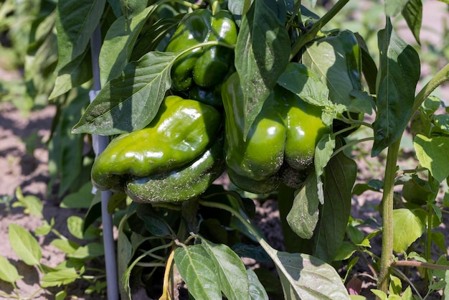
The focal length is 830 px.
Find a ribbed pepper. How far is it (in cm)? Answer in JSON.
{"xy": [158, 143], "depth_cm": 67.1}
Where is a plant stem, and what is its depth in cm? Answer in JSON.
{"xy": [387, 216], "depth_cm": 66.9}
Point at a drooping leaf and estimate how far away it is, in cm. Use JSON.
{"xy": [394, 88], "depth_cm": 62.1}
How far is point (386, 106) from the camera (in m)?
0.619
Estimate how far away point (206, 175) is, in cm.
69.8
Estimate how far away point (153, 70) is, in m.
0.659
